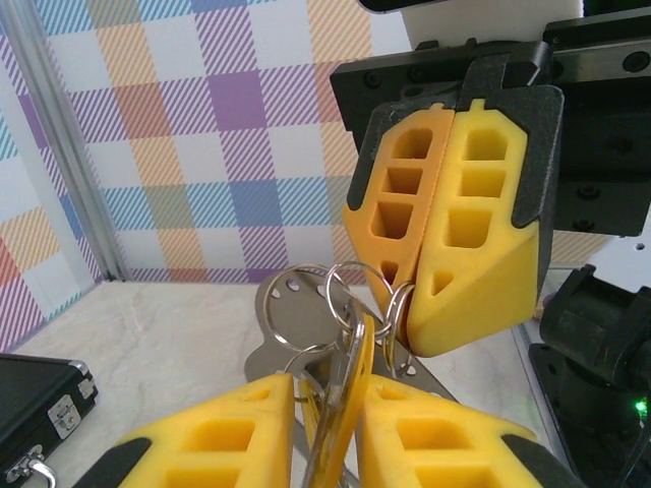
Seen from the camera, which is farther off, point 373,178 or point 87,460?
point 87,460

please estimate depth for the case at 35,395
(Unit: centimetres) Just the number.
40.5

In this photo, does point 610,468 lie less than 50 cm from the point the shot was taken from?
Yes

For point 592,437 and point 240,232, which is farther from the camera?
point 240,232

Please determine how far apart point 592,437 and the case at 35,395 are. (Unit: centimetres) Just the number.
54.2

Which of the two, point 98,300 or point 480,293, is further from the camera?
point 98,300

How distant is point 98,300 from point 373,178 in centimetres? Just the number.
72.8

